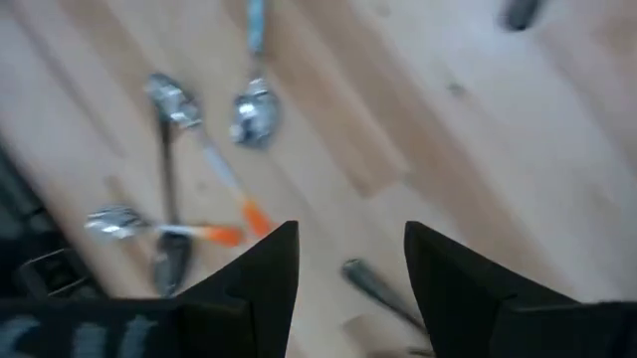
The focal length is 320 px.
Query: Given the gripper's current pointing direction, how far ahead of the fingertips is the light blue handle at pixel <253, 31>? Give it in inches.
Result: 7.3 in
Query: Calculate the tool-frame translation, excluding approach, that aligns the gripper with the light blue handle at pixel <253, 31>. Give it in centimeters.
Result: Left 6.6 cm / up 7.8 cm
